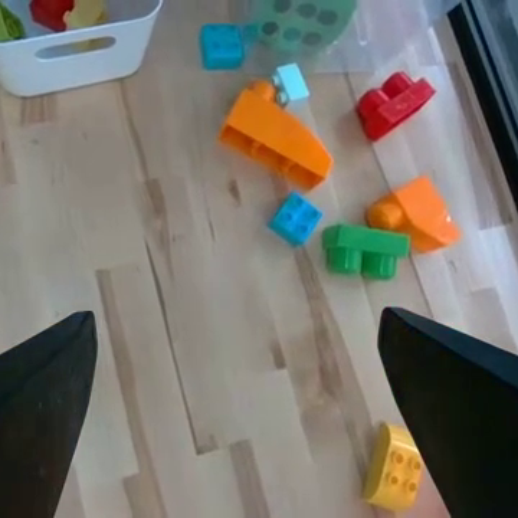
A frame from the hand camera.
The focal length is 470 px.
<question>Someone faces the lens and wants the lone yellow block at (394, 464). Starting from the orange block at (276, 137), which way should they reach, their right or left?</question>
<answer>left</answer>
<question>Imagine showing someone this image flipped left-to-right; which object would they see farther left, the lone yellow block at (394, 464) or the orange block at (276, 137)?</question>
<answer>the lone yellow block</answer>
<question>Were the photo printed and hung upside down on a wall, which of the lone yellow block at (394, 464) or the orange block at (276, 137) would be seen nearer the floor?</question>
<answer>the orange block</answer>
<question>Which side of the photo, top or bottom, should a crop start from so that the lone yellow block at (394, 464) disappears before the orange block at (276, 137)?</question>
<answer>bottom</answer>
